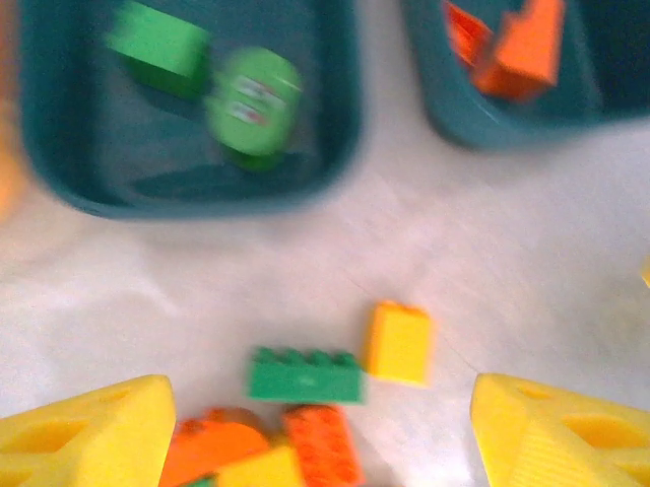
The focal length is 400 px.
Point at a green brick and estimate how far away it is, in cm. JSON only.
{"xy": [159, 46], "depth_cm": 21.8}
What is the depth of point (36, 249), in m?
0.23
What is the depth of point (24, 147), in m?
0.18
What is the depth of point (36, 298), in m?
0.22
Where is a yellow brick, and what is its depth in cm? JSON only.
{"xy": [398, 343], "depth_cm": 22.2}
